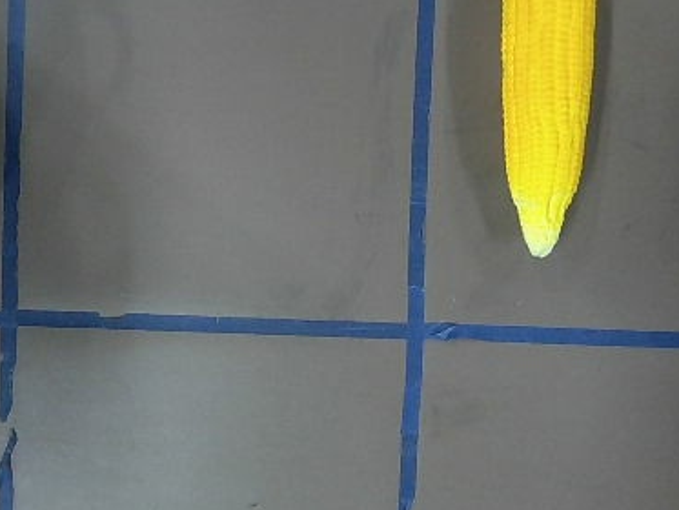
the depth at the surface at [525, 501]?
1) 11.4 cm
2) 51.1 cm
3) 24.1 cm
2

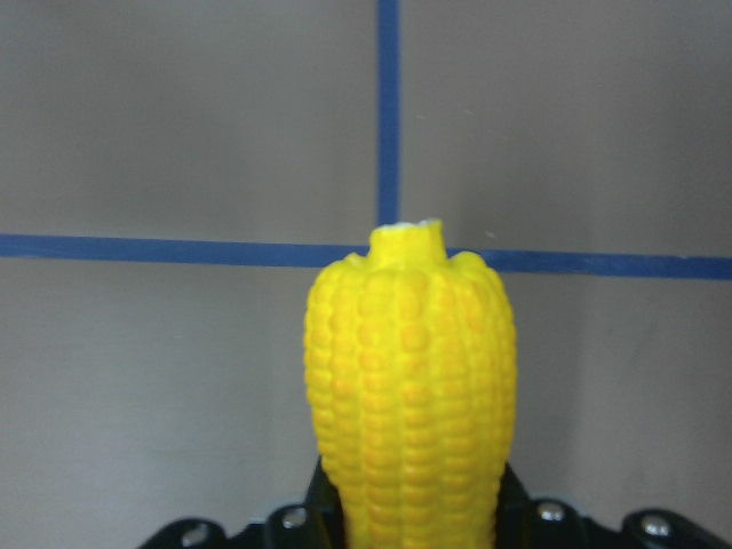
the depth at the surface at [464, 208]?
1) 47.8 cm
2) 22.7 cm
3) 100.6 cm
2

